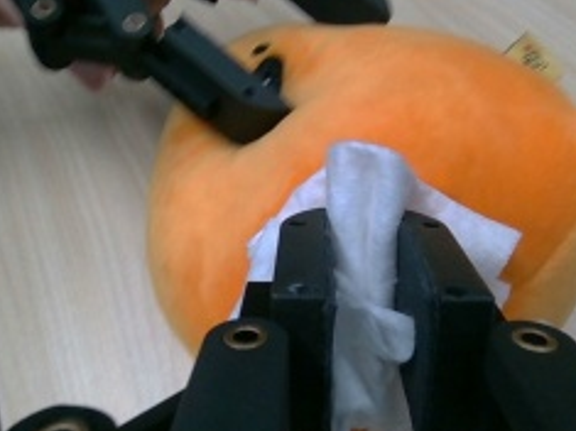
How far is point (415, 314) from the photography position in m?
0.079

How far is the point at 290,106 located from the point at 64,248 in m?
0.144

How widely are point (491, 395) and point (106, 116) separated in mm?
262

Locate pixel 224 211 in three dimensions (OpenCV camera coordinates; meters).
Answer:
(-0.014, -0.001, 0.116)

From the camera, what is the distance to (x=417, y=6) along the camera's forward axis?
11.92 inches

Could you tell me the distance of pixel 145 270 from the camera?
8.75 inches

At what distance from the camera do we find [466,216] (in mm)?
104

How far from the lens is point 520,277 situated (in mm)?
113

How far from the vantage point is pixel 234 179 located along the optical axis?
12.5 centimetres

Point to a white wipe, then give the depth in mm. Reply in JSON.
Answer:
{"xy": [363, 275], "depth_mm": 92}

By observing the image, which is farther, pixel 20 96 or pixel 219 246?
pixel 20 96

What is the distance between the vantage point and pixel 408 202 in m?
0.103

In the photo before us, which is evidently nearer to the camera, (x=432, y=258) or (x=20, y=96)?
(x=432, y=258)

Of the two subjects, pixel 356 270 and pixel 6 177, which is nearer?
pixel 356 270

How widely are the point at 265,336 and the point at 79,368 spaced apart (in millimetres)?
159

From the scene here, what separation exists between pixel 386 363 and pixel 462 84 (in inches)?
2.88

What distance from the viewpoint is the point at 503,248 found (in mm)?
103

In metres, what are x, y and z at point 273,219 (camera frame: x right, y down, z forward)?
(-0.003, 0.001, 0.108)
